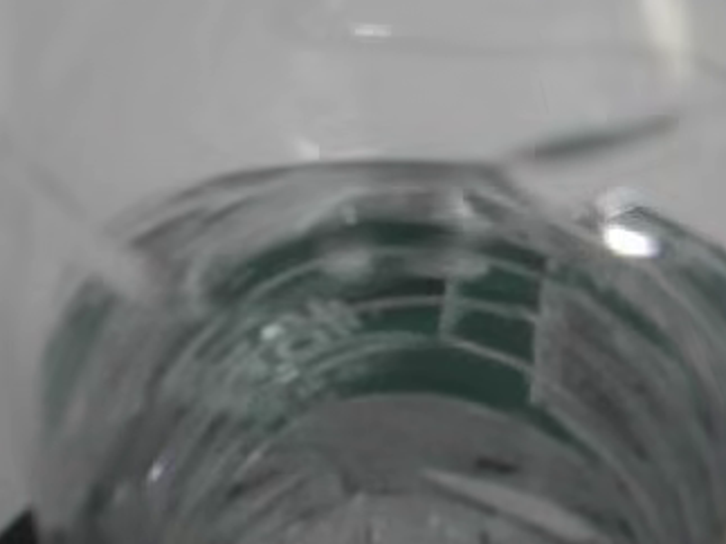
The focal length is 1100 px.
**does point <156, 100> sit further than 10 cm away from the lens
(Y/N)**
Y.

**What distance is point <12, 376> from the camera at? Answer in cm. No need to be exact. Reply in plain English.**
About 21 cm from the camera.

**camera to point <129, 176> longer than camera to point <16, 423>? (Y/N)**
Y.

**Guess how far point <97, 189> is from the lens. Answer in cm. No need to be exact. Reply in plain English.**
Somewhere near 25 cm.

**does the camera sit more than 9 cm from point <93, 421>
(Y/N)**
Y.

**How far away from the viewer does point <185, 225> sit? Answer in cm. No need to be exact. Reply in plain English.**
Estimated at 24 cm.

